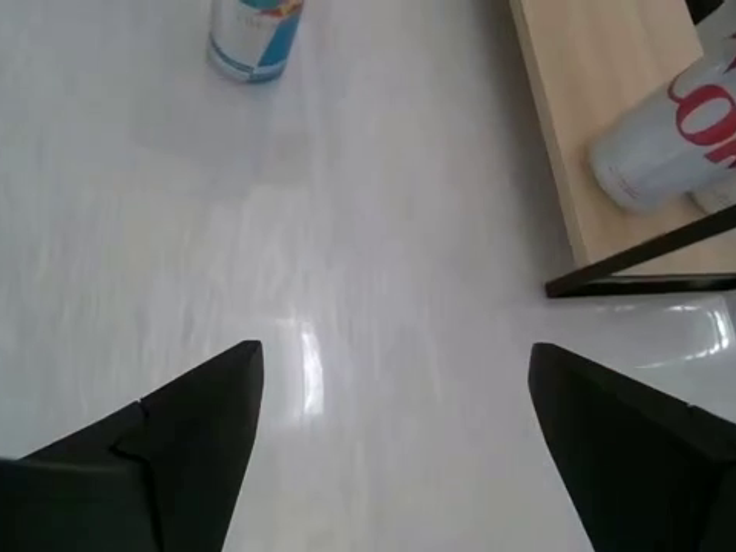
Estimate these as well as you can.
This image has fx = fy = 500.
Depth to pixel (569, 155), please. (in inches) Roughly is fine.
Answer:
14
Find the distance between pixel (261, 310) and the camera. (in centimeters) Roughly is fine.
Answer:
28
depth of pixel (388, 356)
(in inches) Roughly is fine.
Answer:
12
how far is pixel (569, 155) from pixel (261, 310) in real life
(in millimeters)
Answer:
241
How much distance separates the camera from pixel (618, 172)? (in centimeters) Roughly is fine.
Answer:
33
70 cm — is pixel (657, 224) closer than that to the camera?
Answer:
Yes
